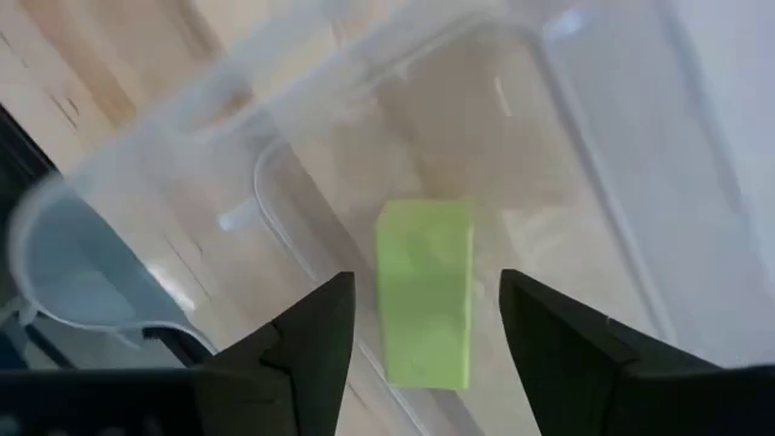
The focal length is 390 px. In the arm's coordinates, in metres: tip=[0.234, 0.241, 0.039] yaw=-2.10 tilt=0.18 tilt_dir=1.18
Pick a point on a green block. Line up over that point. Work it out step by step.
Green block: at (423, 297)
Going straight down, the gripper lands at: (437, 261)
Offset right in the picture ≈ -0.004 m
Offset up in the picture ≈ -0.013 m
Picture right, in the arm's axes = (cos(yaw), sin(yaw)) = (cos(-2.10), sin(-2.10)) = (-0.505, -0.863)
Picture up, in the arm's axes = (-sin(yaw), cos(yaw)) = (0.863, -0.505)
Move = offset right × picture right + offset up × picture up = -0.004 × (-0.505, -0.863) + (-0.013) × (0.863, -0.505) = (-0.009, 0.010) m
Target = tip + move = (0.234, 0.241) + (-0.009, 0.010) = (0.225, 0.251) m
Distance to move = √((-0.009)² + 0.010²) = 0.013 m
Lined up to begin with (within 0.02 m)? 0.013 < 0.02, so yes
